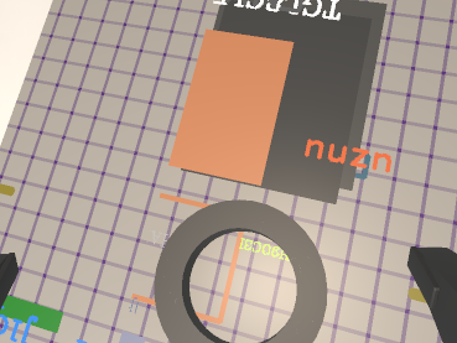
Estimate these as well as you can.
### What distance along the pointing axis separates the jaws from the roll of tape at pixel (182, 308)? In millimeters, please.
154 mm.

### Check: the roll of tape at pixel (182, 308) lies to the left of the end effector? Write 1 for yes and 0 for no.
1

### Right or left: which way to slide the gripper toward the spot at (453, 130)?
Right.

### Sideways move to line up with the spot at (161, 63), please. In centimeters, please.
3.8 cm left.

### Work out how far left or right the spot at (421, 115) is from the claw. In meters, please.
0.154 m right.

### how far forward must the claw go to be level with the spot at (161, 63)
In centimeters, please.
30.3 cm.

